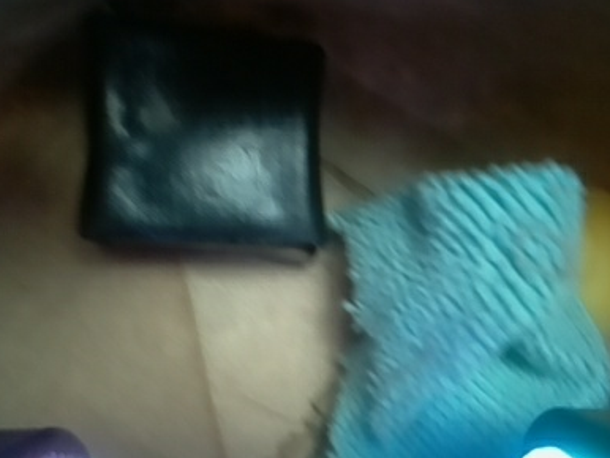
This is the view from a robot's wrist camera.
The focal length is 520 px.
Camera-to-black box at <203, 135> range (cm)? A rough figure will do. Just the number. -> 12
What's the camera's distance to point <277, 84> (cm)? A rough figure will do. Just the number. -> 12
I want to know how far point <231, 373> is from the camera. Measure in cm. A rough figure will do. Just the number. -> 12
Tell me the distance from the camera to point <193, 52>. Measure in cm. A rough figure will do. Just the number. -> 12
